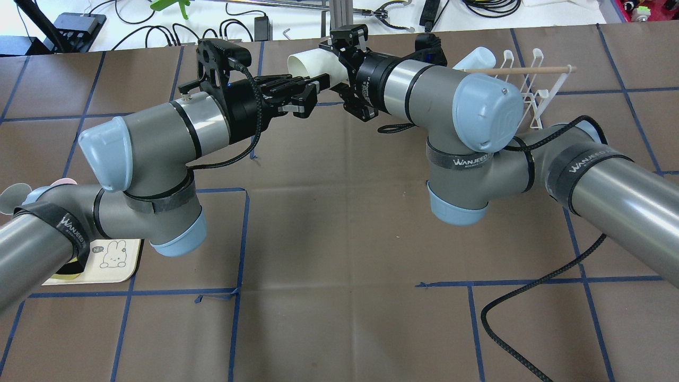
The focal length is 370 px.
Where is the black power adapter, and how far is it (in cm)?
(263, 26), 121.7 cm
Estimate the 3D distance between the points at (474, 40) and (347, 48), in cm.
64.2
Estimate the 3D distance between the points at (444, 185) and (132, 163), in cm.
35.8
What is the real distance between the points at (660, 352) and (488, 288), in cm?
33.1
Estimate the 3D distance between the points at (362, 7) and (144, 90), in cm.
73.3
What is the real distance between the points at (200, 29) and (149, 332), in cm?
95.6
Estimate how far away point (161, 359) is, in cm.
74.7
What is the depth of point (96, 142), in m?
0.385
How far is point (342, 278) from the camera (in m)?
0.797
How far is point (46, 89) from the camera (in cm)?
107.1
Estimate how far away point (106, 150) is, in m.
0.386
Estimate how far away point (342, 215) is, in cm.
85.8
